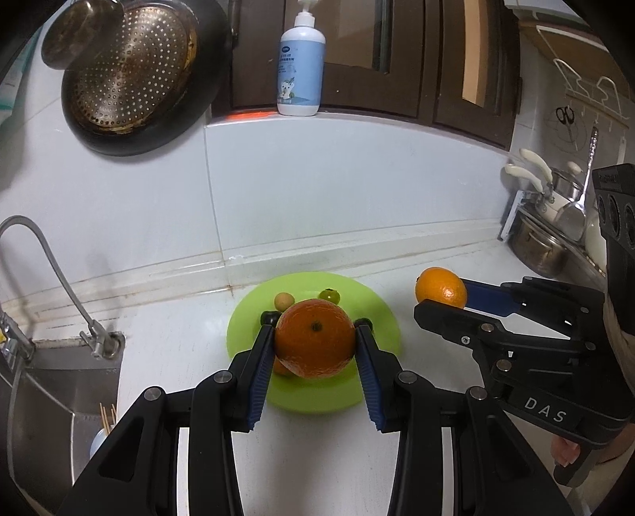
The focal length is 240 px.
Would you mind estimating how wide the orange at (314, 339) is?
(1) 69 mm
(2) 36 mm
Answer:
2
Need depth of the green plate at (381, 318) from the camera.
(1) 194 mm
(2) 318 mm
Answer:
2
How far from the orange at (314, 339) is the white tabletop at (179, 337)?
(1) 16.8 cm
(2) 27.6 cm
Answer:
2
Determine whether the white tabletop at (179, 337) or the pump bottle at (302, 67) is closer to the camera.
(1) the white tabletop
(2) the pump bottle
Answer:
2
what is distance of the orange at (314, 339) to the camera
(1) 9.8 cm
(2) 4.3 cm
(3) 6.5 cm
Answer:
1
